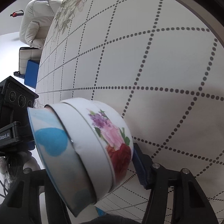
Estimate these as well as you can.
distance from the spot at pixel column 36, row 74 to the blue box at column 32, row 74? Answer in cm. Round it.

Roughly 7 cm.

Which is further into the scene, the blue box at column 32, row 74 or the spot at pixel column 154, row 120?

The blue box at column 32, row 74.

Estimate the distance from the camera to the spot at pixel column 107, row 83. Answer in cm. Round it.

Roughly 12 cm.

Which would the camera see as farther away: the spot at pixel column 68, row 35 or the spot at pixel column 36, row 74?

The spot at pixel column 36, row 74.

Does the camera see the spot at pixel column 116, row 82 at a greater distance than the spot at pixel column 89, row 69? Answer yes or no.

No.

